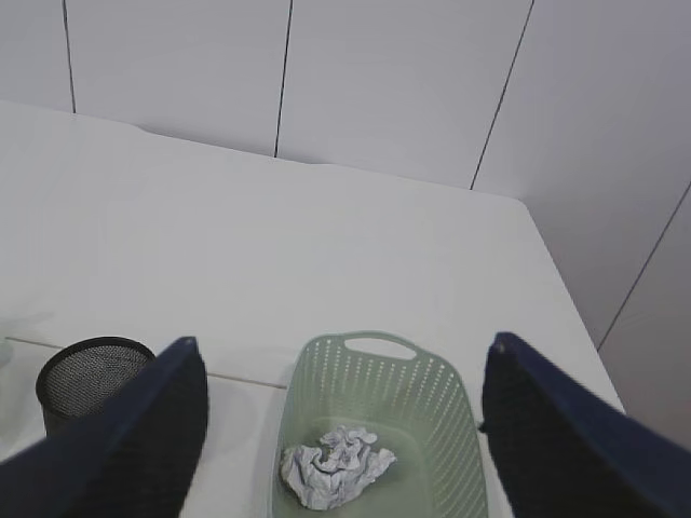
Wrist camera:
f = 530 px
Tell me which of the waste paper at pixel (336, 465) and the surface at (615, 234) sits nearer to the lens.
The waste paper at pixel (336, 465)
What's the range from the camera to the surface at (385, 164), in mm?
1039 millimeters
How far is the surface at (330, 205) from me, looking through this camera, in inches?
35.9 inches
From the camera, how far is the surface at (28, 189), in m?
0.805 meters
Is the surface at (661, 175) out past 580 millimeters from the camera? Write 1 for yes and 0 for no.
1
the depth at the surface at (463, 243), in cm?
87.2 centimeters
